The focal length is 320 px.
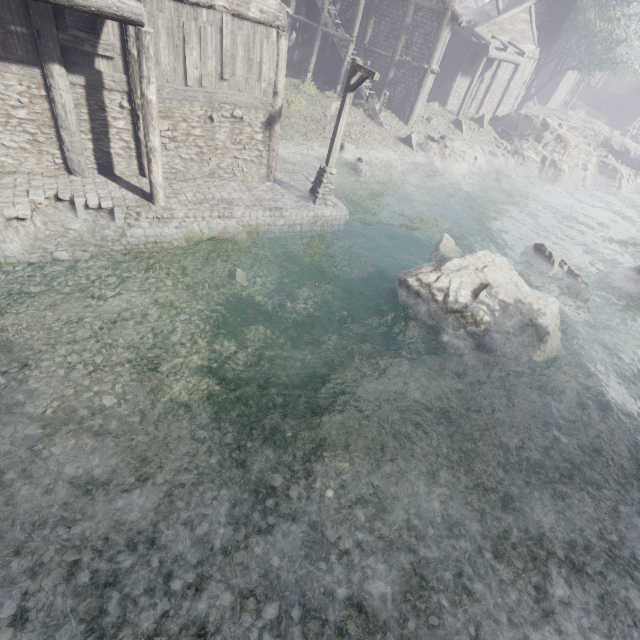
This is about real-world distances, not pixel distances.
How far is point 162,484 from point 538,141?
35.2 metres

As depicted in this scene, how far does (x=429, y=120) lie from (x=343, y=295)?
2141cm

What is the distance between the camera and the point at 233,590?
5.18 m

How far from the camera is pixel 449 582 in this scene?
229 inches

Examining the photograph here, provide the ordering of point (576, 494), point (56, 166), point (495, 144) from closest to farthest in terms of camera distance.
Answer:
point (576, 494)
point (56, 166)
point (495, 144)

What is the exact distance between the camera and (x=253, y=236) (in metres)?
12.7

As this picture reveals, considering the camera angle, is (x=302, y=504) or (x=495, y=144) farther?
(x=495, y=144)

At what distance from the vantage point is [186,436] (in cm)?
683

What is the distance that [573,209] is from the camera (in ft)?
82.7

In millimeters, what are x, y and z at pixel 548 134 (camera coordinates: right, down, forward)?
(19179, -15570, 26859)

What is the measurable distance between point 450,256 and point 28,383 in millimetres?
14367

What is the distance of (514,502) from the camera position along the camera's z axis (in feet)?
23.6

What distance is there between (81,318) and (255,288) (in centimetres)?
481

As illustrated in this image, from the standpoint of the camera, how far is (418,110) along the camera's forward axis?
24453 mm

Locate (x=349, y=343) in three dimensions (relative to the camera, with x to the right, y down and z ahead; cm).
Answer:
(90, 72, 981)

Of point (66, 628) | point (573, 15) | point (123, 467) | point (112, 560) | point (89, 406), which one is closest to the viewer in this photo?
point (66, 628)

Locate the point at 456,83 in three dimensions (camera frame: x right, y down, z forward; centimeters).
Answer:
(1205, -2088, 2825)

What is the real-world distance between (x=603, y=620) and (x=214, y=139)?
16.7m

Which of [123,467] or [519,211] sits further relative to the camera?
[519,211]

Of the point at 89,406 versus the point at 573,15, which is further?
the point at 573,15

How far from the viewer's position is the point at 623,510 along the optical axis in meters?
7.52

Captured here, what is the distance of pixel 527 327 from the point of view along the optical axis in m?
11.2

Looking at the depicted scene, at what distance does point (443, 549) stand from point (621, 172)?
41.6 metres
